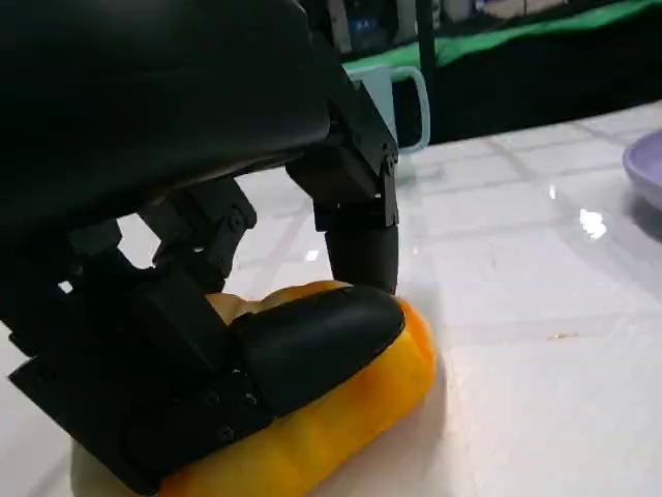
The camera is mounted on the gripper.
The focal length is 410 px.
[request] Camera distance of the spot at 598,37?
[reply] 618 mm
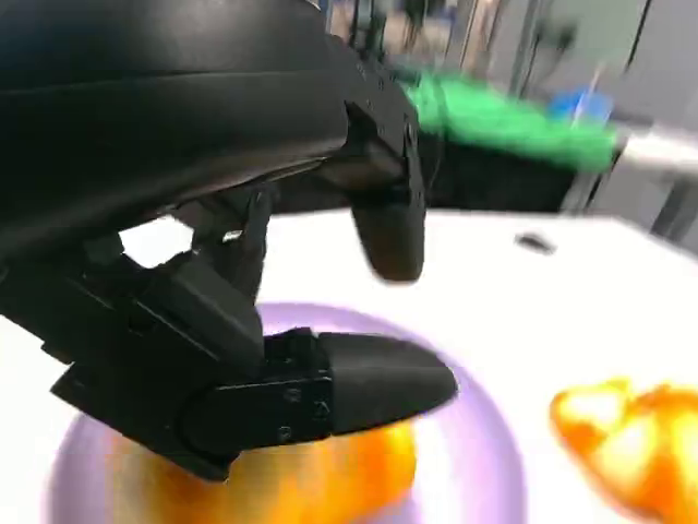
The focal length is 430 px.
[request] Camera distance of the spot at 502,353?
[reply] 304 mm
